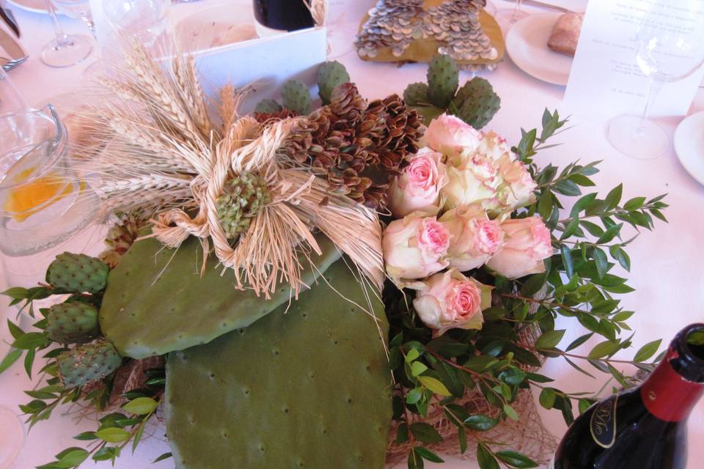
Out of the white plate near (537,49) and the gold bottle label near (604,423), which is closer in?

The gold bottle label.

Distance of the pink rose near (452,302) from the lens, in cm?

60.9 centimetres.

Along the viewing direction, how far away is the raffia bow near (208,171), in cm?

63.5 centimetres.

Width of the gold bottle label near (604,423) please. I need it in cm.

1.8 centimetres.

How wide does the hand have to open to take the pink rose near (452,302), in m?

0.058 metres.

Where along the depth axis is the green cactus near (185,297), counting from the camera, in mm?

624 millimetres.

